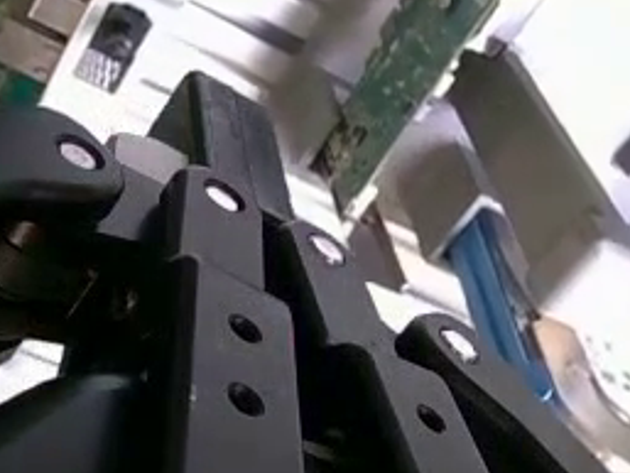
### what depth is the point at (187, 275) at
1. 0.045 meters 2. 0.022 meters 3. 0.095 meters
3. 0.095 meters

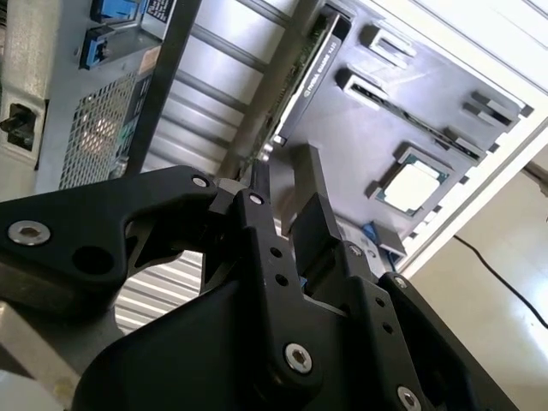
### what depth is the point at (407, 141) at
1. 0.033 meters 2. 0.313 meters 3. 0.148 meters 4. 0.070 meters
2. 0.313 meters

